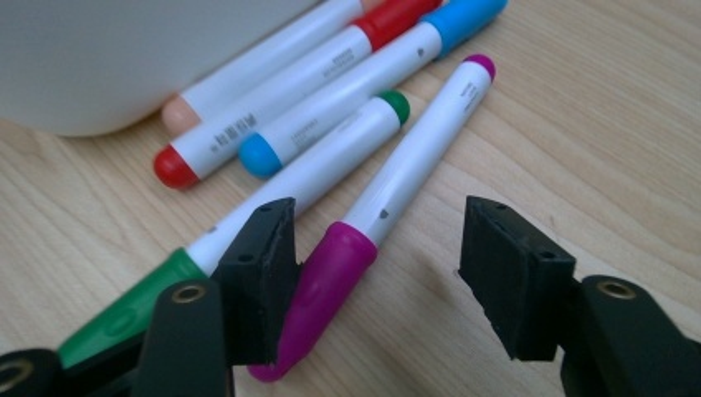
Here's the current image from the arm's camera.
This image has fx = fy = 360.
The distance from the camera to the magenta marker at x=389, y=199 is 0.110 metres.
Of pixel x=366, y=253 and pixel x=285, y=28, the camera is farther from pixel x=285, y=28.
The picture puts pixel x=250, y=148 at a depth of 0.117 metres.
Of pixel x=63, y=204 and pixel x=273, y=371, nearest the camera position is pixel x=273, y=371.
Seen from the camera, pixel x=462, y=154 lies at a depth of 0.136 metres.
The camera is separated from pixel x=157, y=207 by 0.123 metres.
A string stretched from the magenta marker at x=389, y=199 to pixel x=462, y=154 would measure 0.043 metres.
